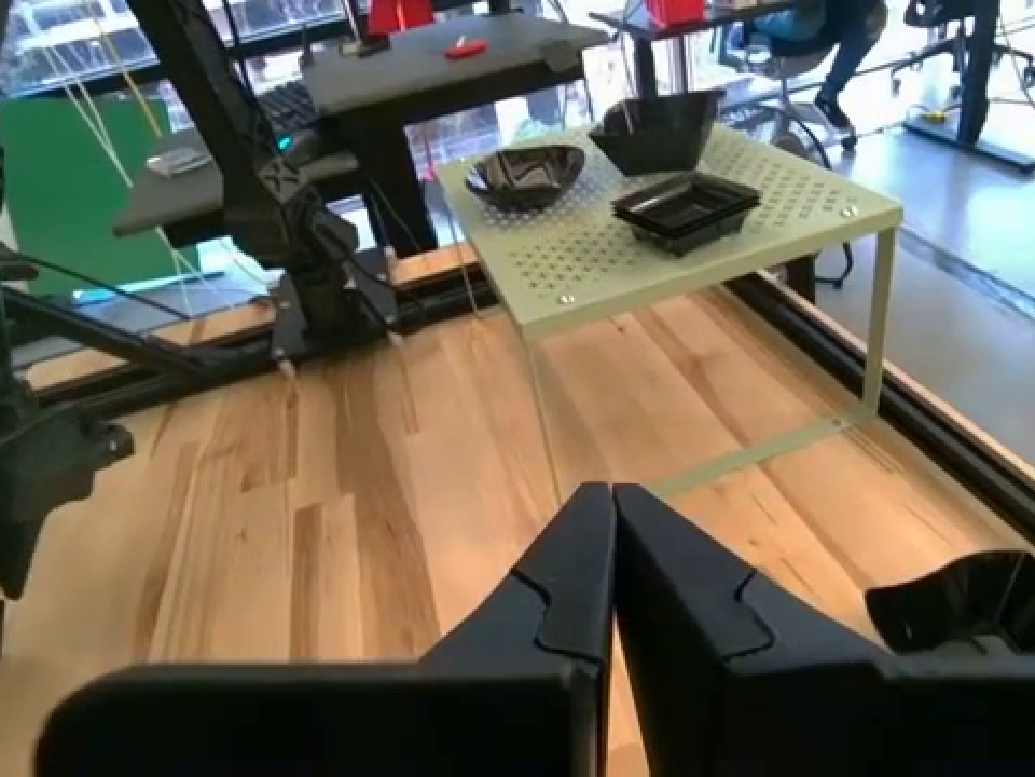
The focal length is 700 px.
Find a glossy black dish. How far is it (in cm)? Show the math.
Location: (522, 180)
Endpoints: (466, 184), (578, 173)
Size in pixels = √((578 − 466)² + (184 − 173)²) = 113 px
Physical size ≈ 7.8 cm
Distance = focal length × physical size / size in pixels = 700 × 7.8 / 113 = 48.3 cm
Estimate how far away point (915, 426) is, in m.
0.443
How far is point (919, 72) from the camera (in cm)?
348.8
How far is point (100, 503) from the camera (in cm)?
55.0
